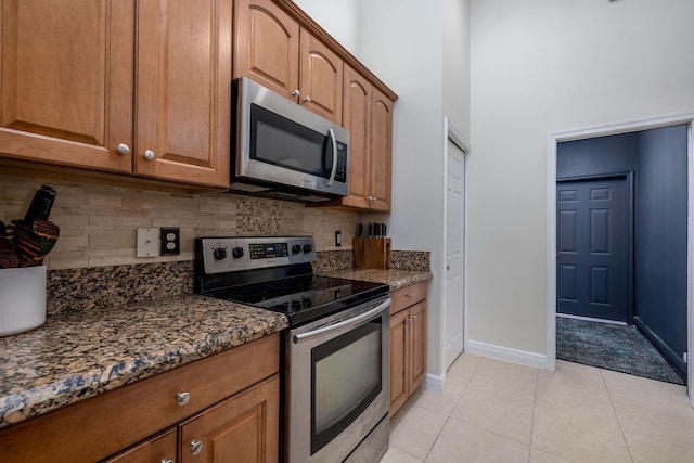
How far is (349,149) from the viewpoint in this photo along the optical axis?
191 cm

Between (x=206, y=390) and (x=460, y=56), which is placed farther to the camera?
(x=460, y=56)

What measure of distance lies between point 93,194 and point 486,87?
3.12 m

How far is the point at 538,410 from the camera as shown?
6.64 ft

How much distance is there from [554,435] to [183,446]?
6.47 ft

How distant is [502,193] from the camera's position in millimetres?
2848

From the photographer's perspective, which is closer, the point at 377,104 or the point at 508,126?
the point at 377,104

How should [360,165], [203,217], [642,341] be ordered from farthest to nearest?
[642,341]
[360,165]
[203,217]

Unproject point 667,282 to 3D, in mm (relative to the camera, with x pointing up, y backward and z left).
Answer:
(-478, -2939, -3008)

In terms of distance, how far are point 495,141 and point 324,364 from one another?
2.61m

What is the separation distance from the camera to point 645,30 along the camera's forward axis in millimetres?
2346

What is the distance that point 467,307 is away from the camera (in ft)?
9.80

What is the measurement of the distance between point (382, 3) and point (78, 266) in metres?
2.76

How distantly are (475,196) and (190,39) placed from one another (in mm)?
2597

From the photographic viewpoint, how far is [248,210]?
1.66 m

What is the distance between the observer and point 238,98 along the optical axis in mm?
1232

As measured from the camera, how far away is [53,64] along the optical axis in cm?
81

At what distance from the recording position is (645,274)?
3574 mm

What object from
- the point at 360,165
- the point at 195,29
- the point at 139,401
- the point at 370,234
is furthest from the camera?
the point at 370,234

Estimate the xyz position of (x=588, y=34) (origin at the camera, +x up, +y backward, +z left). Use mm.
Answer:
(1600, -2539, -1957)

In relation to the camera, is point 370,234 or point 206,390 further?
point 370,234

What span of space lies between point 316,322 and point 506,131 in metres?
2.62

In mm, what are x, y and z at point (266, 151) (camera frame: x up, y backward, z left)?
(339, -1322, 341)
